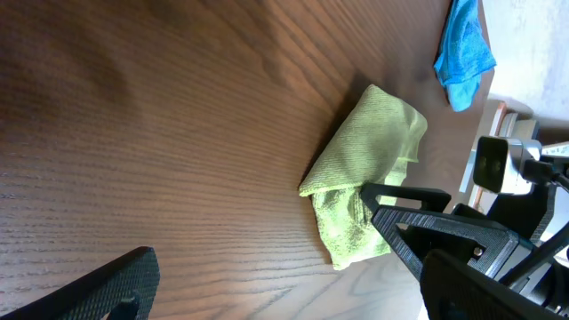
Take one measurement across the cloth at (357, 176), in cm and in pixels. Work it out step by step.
Real size ≈ 18.5 cm
Opposite edges: (331, 259), (384, 92)
Apparent size = sqrt((384 - 331)^2 + (259 - 92)^2) = 175 px
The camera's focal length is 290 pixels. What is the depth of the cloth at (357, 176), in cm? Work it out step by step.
Depth = focal length * real size / apparent size = 290 * 18.5 / 175 = 30.7 cm
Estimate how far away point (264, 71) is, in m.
0.205
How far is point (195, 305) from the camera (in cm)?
21.0
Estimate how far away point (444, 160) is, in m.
0.654
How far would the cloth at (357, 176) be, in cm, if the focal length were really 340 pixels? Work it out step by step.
Depth = focal length * real size / apparent size = 340 * 18.5 / 175 = 35.9 cm
